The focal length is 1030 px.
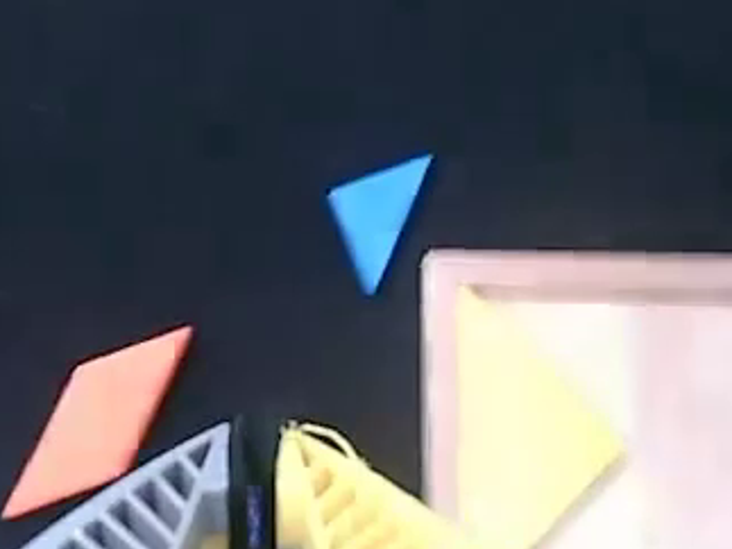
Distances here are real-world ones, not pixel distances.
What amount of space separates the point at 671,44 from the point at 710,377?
0.360ft

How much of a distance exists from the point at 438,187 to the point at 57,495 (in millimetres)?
152

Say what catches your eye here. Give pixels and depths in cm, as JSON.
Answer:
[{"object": "small blue triangle", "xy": [379, 214], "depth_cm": 32.5}, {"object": "square wooden tray", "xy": [626, 275], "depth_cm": 32.5}]

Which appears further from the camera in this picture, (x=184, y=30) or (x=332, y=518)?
(x=184, y=30)

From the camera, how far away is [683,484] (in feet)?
1.032

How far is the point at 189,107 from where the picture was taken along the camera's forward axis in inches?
13.12

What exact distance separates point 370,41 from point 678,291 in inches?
4.96

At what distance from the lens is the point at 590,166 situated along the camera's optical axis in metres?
0.336

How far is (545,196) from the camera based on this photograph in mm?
333

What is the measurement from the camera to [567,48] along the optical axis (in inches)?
13.59

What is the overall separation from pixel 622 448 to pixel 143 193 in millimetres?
167

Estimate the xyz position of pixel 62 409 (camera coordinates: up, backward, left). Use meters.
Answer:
(-0.041, -0.309, 0.093)

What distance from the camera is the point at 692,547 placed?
31.1cm

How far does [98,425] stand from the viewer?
1.010 feet

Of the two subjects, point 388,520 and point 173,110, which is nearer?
point 388,520

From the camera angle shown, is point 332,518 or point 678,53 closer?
point 332,518

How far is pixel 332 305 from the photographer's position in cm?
32.2

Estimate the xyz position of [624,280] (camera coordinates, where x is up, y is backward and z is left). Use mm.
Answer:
(-2, -324, -79)
